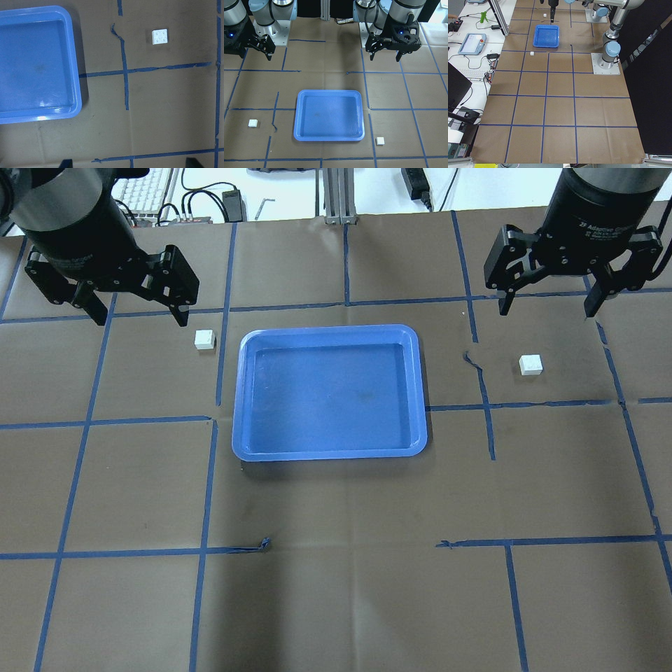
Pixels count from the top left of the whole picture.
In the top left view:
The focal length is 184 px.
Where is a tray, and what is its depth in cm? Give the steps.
Pixel: (77, 79)
Endpoints: (24, 9), (34, 121)
Size in the image = √((34 - 24)² + (121 - 9)²) = 112 px
Physical size ≈ 26.6 cm
Distance from the camera = focal length · physical size / size in the image = 184 · 26.6 / 112 = 43.7 cm
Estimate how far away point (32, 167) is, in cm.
52.6
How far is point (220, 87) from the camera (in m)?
0.483
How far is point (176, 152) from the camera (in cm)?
51.7
